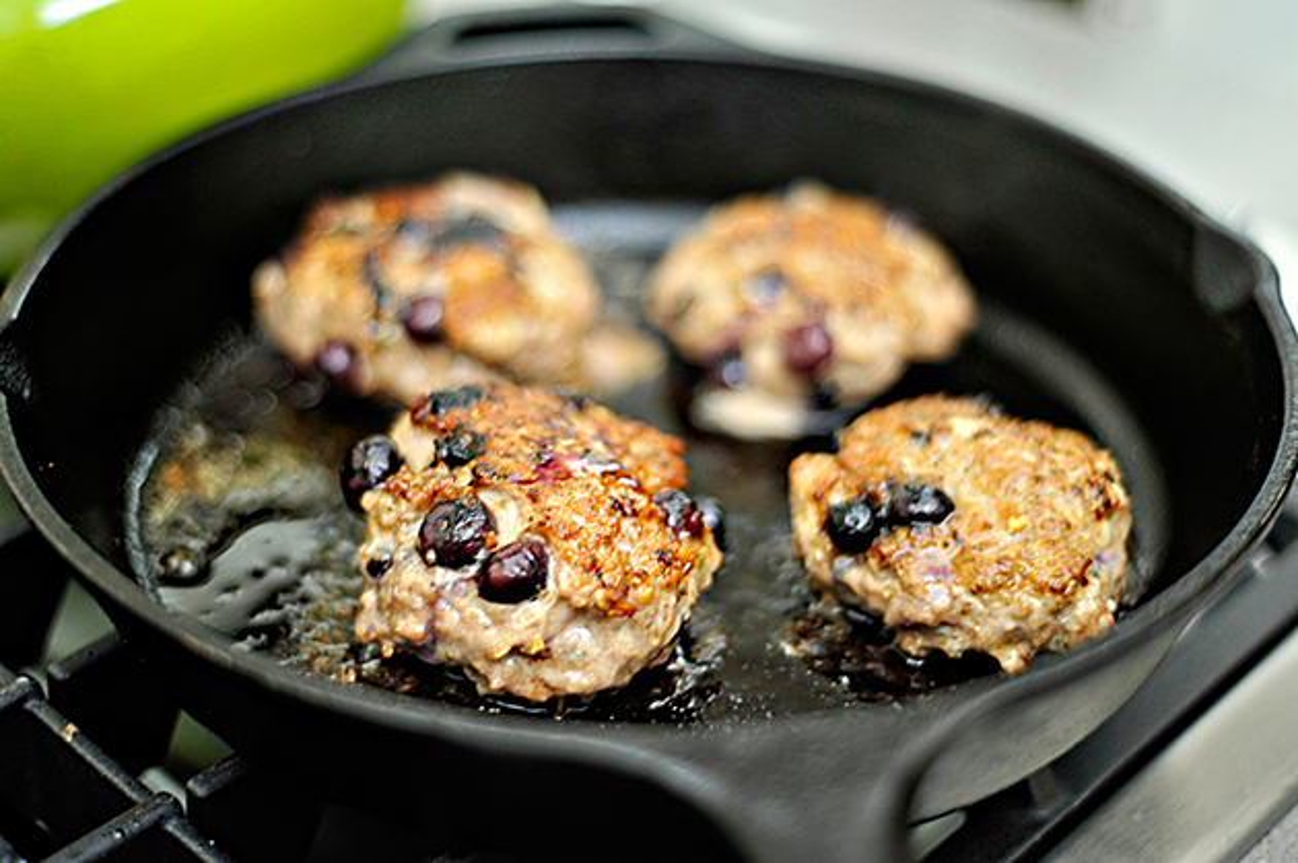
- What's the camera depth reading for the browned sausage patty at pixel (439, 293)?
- around 16.0 in
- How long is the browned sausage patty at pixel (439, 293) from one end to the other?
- around 3.4 in
